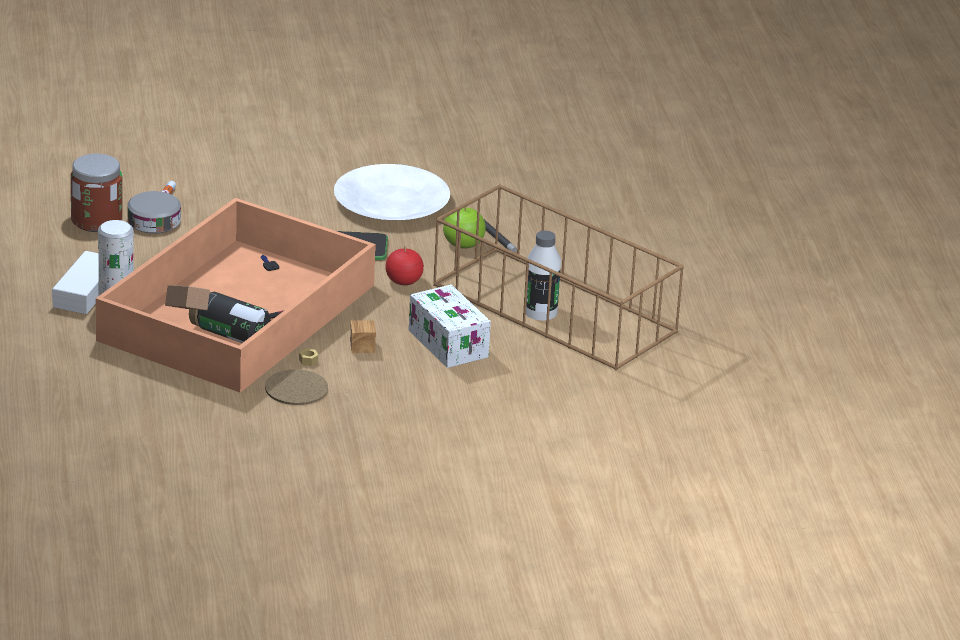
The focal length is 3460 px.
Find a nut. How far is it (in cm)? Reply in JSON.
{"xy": [308, 357], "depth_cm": 518.4}
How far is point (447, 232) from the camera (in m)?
5.492
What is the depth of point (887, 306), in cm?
542.6
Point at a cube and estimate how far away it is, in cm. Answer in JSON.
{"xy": [363, 336], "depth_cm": 521.4}
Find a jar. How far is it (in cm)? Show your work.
Location: (230, 317)
Edges: (222, 335), (235, 299)
Span in pixels = sqrt((235 - 222)^2 + (335 - 299)^2) = 38 px
Real span: about 5.7 cm
Depth = focal length * real span / span in pixels = 3460 * 5.7 / 38 = 519.0 cm
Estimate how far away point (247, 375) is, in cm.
512.0
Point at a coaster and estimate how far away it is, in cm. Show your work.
Location: (296, 387)
Edges: (265, 387), (327, 387)
Span in pixels = 327 - 265 = 62 px
Real span: about 9.2 cm
Depth = focal length * real span / span in pixels = 3460 * 9.2 / 62 = 513.4 cm
